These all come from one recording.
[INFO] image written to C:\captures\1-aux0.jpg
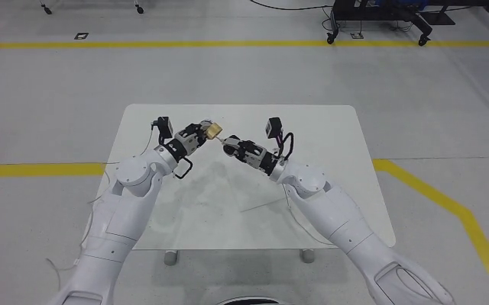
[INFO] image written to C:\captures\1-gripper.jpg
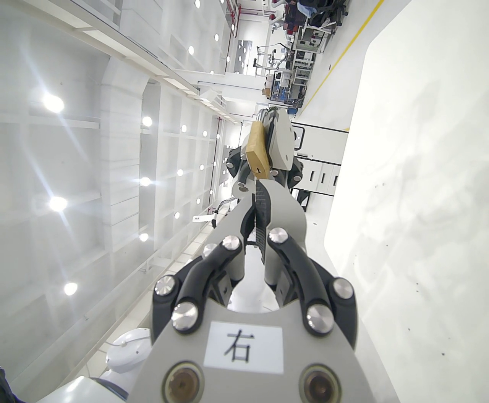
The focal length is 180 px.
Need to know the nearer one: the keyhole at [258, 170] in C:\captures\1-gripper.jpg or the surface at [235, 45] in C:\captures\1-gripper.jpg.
the keyhole at [258, 170] in C:\captures\1-gripper.jpg
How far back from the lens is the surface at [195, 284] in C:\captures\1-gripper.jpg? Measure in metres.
roughly 0.07m
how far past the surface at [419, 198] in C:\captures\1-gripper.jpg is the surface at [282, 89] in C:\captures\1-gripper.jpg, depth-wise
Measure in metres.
roughly 5.14m
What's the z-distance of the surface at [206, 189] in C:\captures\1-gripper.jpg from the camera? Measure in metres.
roughly 6.33m
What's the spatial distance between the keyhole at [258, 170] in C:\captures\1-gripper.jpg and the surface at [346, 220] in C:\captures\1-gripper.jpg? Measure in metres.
roughly 0.40m
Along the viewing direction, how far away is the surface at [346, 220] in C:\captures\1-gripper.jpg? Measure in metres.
roughly 0.46m
